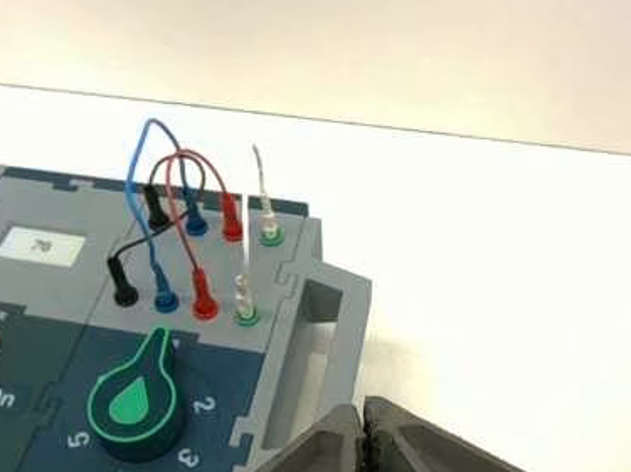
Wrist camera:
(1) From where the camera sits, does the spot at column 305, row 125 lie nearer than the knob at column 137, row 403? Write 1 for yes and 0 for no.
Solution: 0
